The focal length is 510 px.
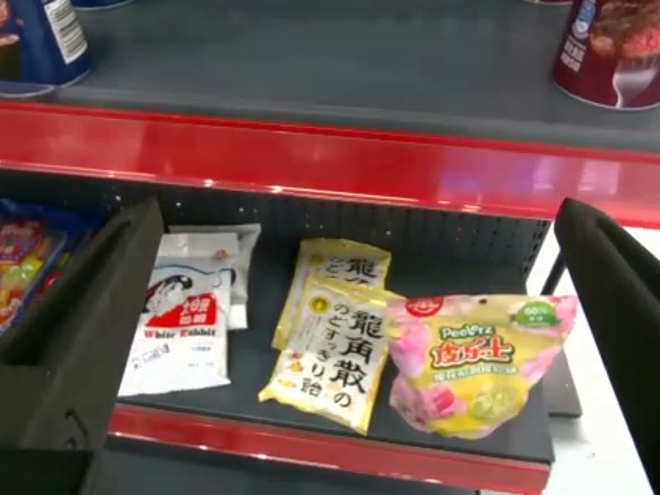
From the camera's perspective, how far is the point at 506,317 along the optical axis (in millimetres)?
485

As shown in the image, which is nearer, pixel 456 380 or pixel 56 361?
pixel 56 361

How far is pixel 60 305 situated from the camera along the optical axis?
0.09 metres

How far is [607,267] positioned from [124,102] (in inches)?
10.58

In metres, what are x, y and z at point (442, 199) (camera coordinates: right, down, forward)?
(0.062, -0.026, 0.283)

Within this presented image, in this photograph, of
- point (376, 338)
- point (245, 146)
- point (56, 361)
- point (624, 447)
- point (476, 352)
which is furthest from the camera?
point (624, 447)

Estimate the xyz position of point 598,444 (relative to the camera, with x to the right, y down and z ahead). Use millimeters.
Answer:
(558, 408, 1087)

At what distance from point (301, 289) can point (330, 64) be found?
16.79 inches

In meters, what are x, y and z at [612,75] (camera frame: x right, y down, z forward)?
(0.151, -0.092, 0.275)

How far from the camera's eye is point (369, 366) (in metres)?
0.63

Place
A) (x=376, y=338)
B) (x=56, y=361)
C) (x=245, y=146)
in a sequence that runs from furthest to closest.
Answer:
(x=376, y=338) > (x=245, y=146) > (x=56, y=361)

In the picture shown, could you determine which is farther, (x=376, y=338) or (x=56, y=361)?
(x=376, y=338)

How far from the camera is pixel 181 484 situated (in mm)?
939

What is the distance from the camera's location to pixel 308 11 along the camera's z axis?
38.8 centimetres

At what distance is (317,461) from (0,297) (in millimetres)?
477

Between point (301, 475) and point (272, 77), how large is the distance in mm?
813

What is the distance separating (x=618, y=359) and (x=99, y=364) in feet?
0.33

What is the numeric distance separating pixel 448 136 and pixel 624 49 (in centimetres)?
9.9

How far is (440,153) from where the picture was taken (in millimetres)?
273

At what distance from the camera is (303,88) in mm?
301

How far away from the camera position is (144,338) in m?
0.65

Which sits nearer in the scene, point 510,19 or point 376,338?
point 510,19

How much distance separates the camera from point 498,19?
375mm
